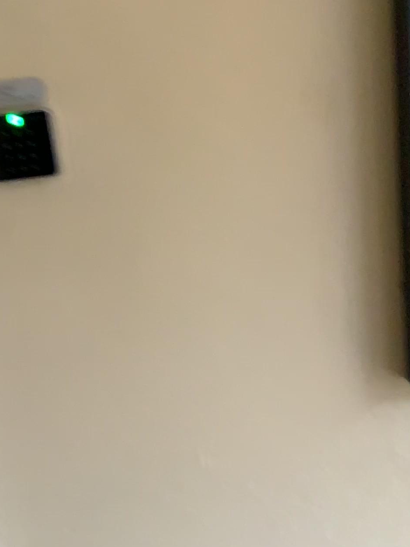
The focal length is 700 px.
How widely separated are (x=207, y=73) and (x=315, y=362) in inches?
17.4

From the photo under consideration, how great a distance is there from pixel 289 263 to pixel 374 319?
0.15 m

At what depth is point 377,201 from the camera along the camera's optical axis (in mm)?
970

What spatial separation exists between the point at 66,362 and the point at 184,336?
0.17 m

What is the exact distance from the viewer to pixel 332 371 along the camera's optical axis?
1.04 meters

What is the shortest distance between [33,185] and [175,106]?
8.4 inches

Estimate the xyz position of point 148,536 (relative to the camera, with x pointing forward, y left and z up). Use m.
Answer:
(1.10, 0.09, -0.40)

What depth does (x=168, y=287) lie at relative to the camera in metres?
0.98

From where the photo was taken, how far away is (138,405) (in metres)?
1.03

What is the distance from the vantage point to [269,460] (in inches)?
42.4

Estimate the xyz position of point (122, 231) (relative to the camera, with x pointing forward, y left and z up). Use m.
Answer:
(0.95, 0.11, 0.06)

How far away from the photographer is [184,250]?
965mm

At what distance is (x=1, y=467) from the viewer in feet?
3.38

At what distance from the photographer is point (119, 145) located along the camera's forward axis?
0.91 meters

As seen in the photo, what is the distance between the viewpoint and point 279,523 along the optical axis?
1110mm

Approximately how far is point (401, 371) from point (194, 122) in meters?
0.47

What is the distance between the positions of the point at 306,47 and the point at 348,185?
194 mm

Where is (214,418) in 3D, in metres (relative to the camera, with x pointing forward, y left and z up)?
(1.05, -0.01, -0.21)
